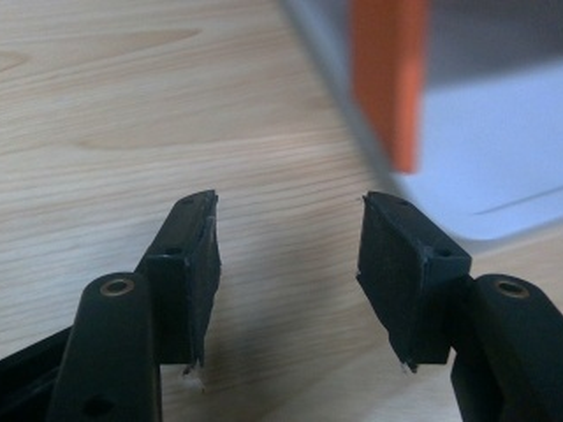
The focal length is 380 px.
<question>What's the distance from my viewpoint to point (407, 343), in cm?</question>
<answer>8.0</answer>
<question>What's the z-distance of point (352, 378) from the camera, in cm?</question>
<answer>11.1</answer>
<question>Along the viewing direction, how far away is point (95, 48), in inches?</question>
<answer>6.1</answer>
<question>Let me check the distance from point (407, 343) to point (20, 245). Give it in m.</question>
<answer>0.115</answer>
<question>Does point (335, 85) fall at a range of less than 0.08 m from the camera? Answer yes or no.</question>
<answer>no</answer>
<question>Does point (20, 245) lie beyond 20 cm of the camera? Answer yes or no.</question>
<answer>no</answer>
